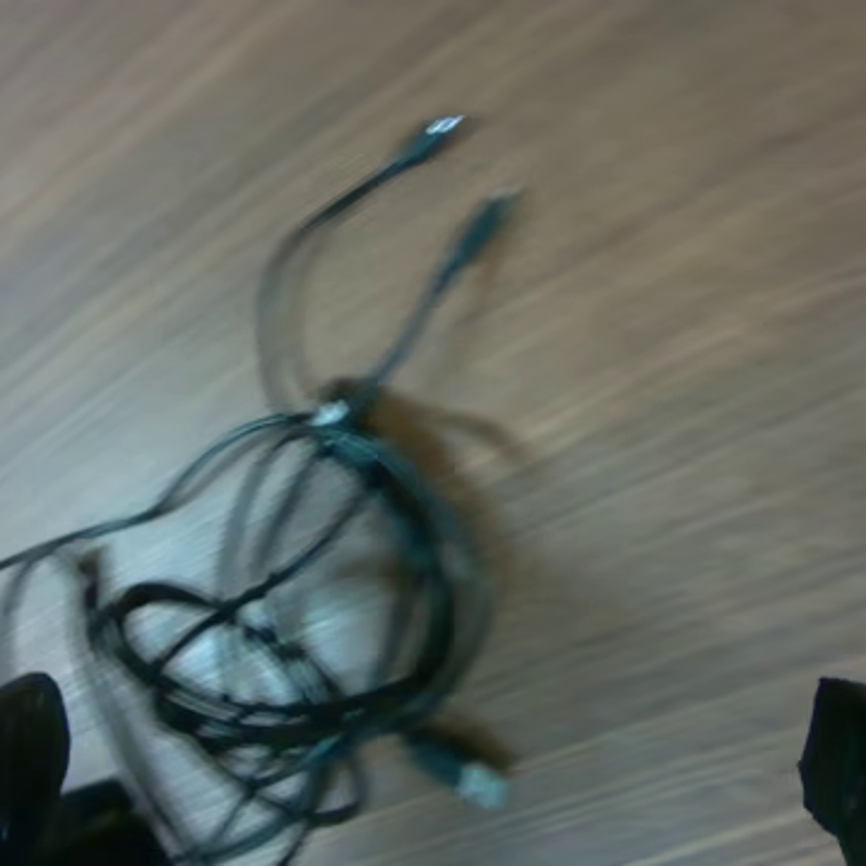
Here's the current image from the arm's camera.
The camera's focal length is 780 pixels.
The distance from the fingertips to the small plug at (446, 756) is 0.168 m.
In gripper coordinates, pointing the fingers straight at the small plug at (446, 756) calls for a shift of 0.001 m left and 0.126 m down.
